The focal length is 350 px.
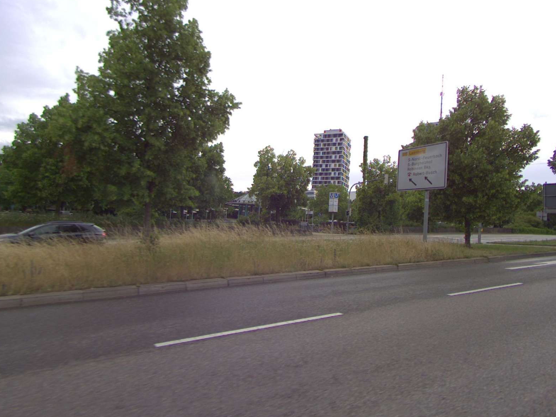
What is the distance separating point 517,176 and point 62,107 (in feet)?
69.3

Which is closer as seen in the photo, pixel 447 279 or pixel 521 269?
pixel 447 279

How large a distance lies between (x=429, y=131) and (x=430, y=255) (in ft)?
28.0

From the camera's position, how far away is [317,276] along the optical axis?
31.2 ft

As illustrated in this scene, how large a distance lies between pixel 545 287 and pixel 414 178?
7635mm

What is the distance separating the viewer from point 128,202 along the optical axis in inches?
339

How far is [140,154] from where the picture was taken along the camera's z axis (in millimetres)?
9137

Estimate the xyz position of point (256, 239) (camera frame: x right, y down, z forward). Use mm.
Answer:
(-738, 1017, 11787)

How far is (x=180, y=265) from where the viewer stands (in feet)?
28.3

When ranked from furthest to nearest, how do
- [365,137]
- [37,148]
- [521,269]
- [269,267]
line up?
[365,137] → [37,148] → [521,269] → [269,267]

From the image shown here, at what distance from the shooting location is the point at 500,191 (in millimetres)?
16883

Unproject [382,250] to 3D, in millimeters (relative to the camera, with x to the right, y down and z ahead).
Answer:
(3650, 1411, 12367)

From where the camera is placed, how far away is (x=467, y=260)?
13465 mm

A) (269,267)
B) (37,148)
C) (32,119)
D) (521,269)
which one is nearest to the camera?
(269,267)

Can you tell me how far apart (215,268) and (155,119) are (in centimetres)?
387

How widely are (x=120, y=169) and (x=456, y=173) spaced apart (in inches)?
659

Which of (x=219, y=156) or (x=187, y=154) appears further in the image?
(x=219, y=156)

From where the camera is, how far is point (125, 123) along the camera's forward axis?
9744 mm

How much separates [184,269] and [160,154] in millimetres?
3030

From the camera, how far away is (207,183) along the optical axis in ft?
100

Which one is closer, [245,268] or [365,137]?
[245,268]

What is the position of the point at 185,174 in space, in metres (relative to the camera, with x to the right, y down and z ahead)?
(-2.71, -0.94, 10.05)

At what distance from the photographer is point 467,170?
18.3 meters
